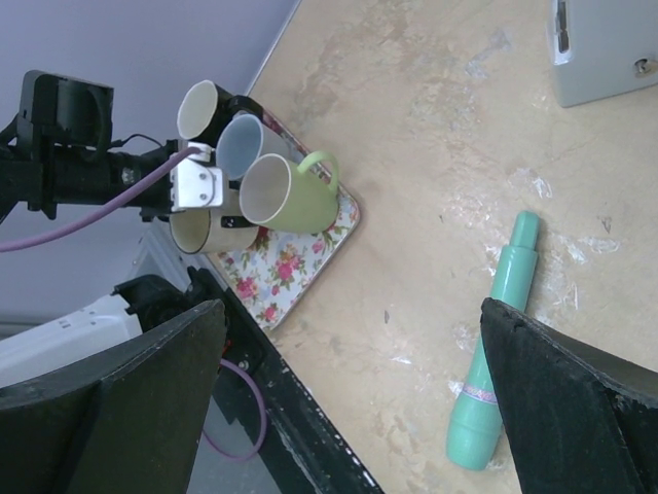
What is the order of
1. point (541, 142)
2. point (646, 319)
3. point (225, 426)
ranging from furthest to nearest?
point (225, 426) → point (541, 142) → point (646, 319)

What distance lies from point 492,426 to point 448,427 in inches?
1.61

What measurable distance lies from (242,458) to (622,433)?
23.08 inches

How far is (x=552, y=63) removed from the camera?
368mm

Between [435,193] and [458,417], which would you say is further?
[435,193]

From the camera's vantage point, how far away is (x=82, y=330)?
497mm

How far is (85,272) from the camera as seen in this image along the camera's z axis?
0.821m

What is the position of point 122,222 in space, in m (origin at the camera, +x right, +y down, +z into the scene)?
(-0.365, -0.043, 0.812)

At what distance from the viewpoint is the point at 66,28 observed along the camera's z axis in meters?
0.606

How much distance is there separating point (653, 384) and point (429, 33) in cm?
53.7

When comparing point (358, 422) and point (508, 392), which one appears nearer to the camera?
point (508, 392)

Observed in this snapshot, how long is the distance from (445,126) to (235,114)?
27.0cm

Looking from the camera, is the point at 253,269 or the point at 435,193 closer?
the point at 435,193

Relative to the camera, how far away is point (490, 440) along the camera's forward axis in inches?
14.70

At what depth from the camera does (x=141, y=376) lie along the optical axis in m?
0.092

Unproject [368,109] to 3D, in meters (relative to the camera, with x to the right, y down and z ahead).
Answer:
(0.051, -0.174, 0.567)

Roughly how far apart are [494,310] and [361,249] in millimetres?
401

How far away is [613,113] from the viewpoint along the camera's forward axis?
38.5 centimetres

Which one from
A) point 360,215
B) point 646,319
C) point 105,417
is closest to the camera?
point 105,417

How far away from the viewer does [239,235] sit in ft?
1.969

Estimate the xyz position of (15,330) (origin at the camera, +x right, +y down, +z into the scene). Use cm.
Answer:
(-53.4, 14.3, 78.4)

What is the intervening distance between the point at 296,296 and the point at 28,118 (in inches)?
13.20

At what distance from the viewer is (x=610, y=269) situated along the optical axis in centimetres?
36.5
